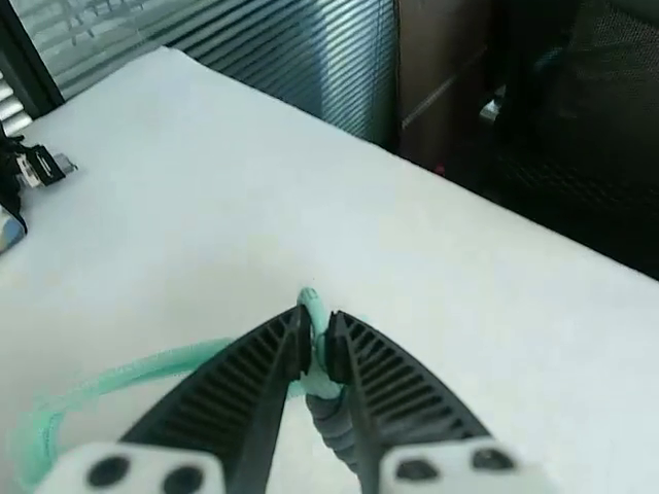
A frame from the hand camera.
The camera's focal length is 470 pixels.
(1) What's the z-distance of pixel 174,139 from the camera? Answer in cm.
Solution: Its depth is about 54.1 cm.
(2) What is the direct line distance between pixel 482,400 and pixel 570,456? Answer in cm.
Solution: Roughly 7.0 cm.
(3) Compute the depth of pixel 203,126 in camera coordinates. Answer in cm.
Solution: Somewhere near 55.2 cm.
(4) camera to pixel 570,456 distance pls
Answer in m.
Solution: Looks like 0.341 m.
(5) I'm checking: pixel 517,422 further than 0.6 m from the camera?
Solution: No.
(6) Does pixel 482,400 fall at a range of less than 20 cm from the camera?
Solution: No.
